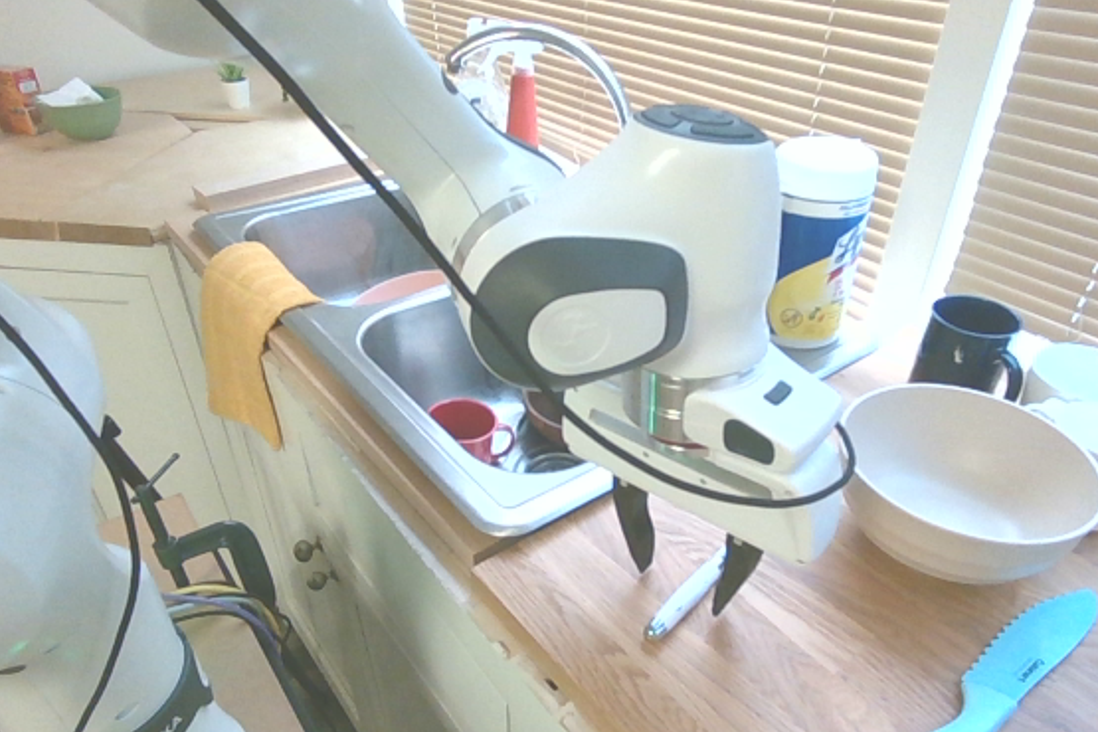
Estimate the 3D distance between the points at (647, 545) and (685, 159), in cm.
32.5
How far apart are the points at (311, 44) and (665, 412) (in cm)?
25.9
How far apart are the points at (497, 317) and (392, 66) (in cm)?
14.4
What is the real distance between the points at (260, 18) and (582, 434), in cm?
33.8
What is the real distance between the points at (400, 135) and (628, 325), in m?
0.164
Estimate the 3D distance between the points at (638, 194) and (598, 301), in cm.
5.4
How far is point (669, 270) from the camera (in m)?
0.373
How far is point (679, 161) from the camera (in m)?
0.366
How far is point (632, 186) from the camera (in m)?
0.370
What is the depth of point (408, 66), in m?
0.400
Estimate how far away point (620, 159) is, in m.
0.375
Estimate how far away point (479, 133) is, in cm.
44.3
